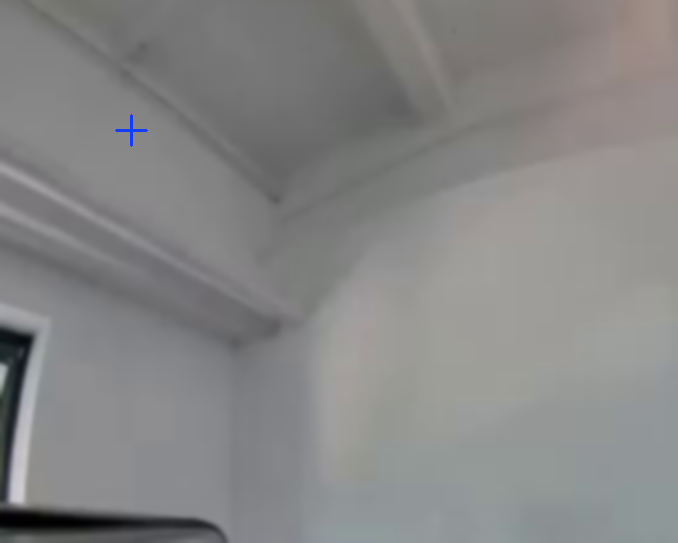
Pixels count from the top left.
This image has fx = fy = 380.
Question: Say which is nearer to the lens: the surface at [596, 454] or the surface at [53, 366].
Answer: The surface at [596, 454].

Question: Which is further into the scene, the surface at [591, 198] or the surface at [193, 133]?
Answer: The surface at [193, 133].

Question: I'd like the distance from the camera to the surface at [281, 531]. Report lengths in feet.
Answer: ~5.0 feet.

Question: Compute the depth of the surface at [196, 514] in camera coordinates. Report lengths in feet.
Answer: ~5.3 feet.

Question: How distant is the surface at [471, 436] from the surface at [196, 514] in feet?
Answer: ~4.7 feet.

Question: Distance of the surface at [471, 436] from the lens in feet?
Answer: ~4.1 feet.

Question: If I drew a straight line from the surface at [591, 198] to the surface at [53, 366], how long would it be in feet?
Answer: ~7.8 feet.

